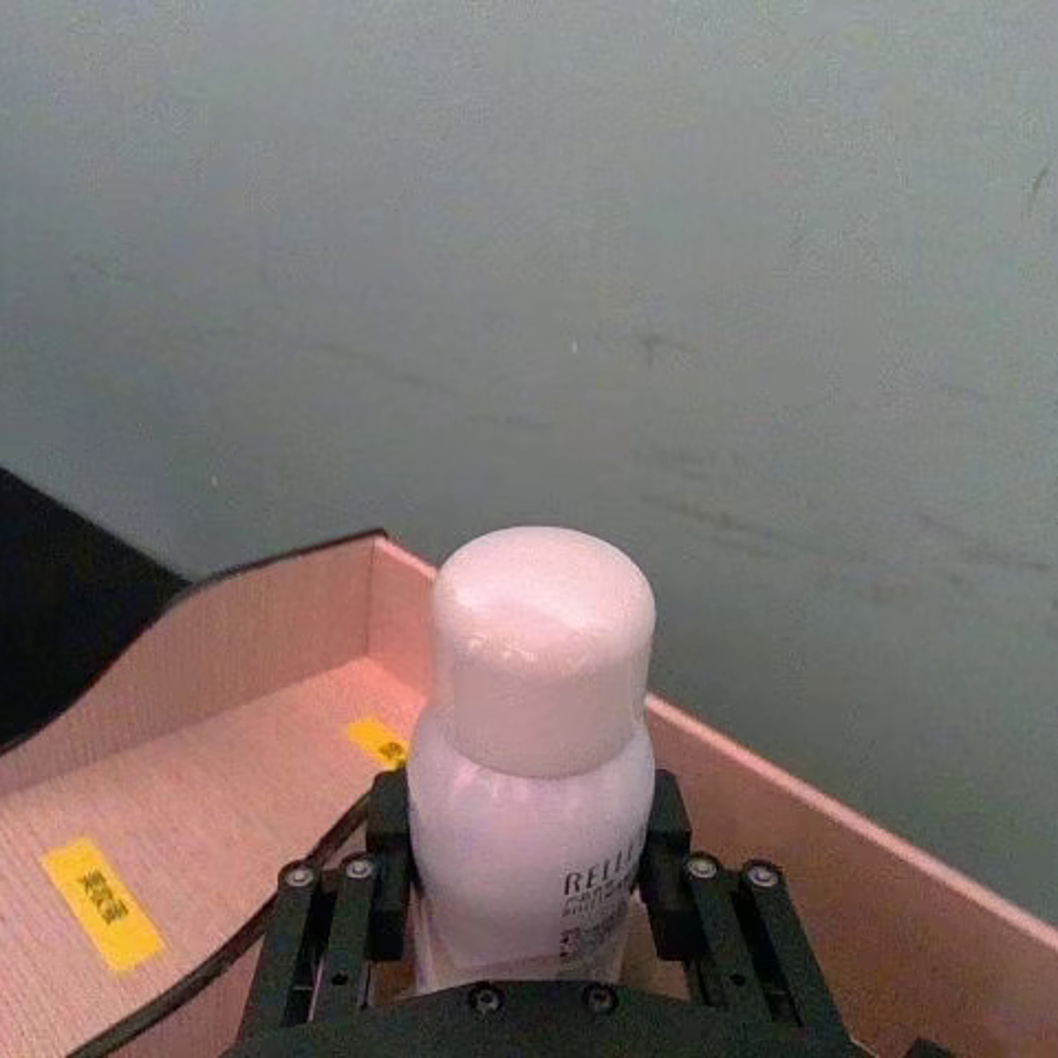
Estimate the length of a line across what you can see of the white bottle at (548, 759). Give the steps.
Physical span ~ 3.9 cm
Opposite edges: (411, 759), (653, 759)
Span in pixels = 653 - 411 = 242 px
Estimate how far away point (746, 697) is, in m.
0.340
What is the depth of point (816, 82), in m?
0.264
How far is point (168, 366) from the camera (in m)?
0.526
